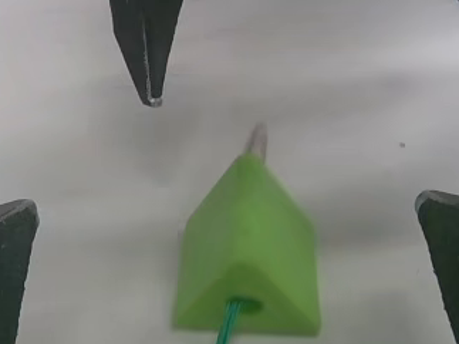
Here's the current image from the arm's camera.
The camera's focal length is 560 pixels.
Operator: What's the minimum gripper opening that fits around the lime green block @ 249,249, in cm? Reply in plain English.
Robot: To fit around the lime green block @ 249,249, the fingers should spread 3.1 centimeters.
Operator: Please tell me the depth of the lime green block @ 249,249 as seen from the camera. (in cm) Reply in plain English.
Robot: In this image, the depth of the lime green block @ 249,249 is roughly 11.3 centimeters.
